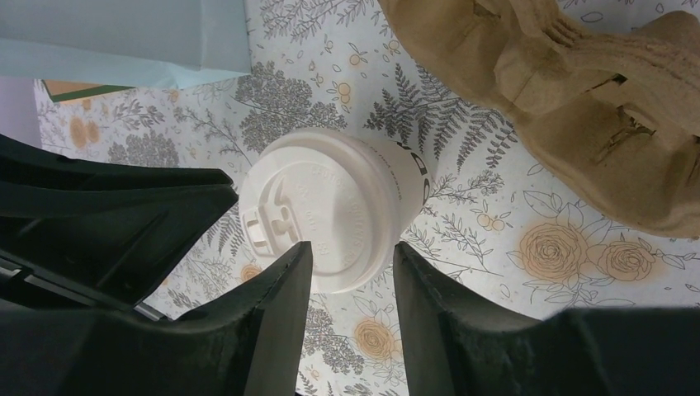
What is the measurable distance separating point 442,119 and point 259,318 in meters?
0.220

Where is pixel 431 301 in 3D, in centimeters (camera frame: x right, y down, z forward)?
(1.8, 2.3, 8.2)

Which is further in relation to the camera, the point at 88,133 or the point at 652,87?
the point at 88,133

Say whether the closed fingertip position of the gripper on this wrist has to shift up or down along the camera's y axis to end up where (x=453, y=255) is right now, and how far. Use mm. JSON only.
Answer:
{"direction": "down", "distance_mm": 23}

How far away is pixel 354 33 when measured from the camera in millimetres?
277

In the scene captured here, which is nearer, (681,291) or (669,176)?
(669,176)

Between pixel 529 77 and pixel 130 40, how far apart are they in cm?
25.4

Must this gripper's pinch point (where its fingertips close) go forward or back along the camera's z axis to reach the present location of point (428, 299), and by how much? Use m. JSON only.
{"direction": "back", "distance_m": 0.065}

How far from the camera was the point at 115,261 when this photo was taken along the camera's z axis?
17.6 cm

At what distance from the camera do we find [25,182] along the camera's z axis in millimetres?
166

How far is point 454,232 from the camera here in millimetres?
270

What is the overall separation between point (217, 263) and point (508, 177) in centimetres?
32.7

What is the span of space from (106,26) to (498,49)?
253mm

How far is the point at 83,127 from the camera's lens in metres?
0.501

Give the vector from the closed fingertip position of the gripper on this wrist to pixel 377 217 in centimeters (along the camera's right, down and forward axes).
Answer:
(1.2, -1.1, 1.4)

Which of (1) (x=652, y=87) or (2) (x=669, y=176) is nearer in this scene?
(1) (x=652, y=87)

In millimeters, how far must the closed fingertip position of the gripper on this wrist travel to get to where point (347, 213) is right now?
24

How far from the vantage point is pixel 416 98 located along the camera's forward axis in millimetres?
264

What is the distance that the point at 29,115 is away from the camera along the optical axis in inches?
22.32

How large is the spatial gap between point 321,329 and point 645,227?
0.277 m

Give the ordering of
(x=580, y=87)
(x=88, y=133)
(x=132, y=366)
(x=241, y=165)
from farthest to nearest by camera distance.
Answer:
(x=88, y=133), (x=241, y=165), (x=580, y=87), (x=132, y=366)

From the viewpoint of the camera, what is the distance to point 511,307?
26.1 centimetres

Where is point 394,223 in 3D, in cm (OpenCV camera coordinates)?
(2.0, 1.0, 16.8)

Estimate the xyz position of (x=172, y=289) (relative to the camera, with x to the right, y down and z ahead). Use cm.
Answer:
(-24.0, 11.6, 47.2)

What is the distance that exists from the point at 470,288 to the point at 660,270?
0.379 feet

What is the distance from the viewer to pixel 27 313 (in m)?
0.035

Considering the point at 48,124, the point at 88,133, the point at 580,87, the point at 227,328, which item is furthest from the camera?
the point at 48,124
